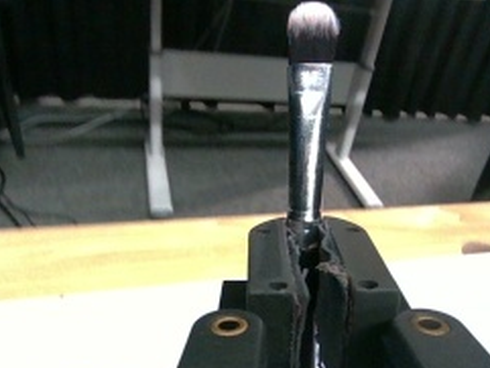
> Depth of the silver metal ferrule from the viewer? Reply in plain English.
About 3.7 in.
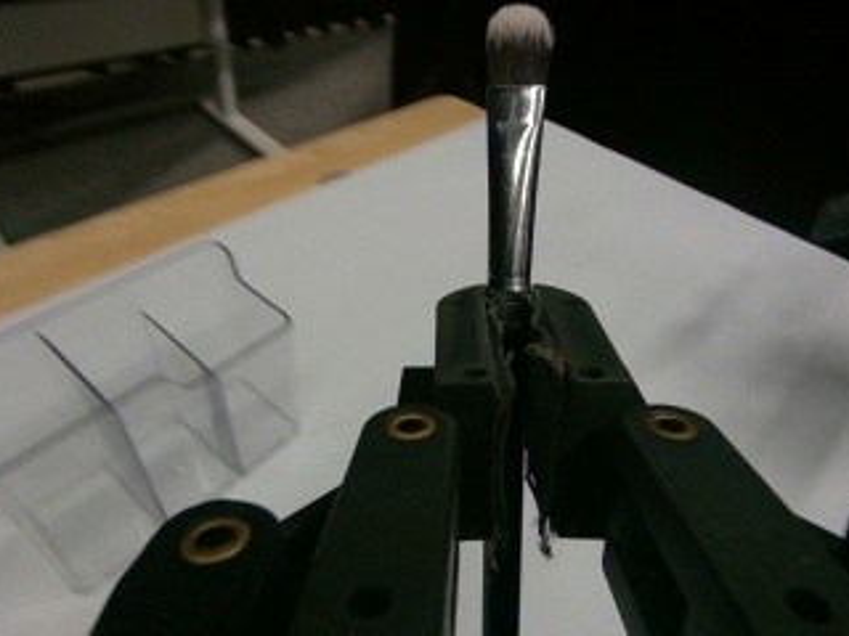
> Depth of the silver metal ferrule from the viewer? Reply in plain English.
About 3.5 in.
